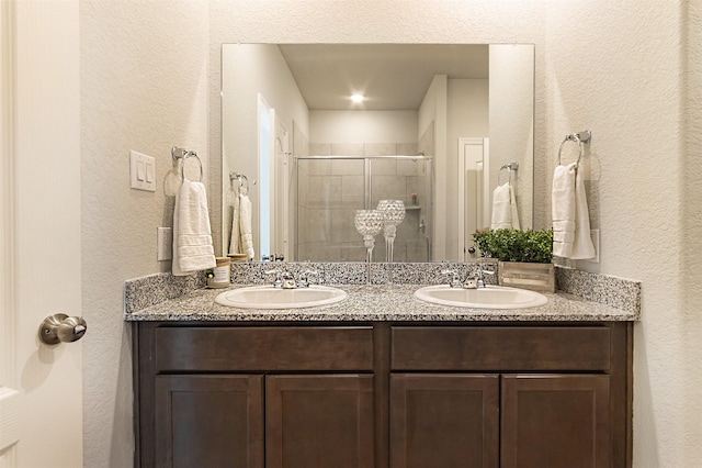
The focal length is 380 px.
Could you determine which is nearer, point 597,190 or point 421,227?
point 597,190

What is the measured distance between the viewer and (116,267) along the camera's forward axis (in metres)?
1.22

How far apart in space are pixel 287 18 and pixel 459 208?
1246mm

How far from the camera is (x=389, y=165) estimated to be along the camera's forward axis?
1877 mm

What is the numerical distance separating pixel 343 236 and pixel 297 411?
860mm

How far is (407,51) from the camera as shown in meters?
1.88

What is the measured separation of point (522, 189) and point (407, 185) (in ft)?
1.86

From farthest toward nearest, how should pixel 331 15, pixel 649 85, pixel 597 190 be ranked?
pixel 331 15, pixel 597 190, pixel 649 85

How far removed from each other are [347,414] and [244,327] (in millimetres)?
447

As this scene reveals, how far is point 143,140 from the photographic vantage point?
1.35 m

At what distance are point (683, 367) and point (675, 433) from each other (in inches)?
8.0

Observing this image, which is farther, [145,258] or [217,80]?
[217,80]

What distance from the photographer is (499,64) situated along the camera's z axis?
73.7 inches

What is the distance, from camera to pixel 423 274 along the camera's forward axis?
73.2 inches

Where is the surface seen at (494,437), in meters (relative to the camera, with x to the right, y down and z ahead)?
(0.47, 0.67, 1.26)

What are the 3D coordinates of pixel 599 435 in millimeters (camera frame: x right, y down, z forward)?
(820, 664, 1266)

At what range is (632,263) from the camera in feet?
4.20

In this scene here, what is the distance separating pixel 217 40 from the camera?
73.5 inches

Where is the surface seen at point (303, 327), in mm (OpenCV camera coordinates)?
(-160, 315, 1286)

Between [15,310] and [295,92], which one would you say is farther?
[295,92]

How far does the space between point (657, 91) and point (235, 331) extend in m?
1.52

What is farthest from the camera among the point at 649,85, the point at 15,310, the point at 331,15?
the point at 331,15

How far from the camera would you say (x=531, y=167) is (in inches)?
74.4
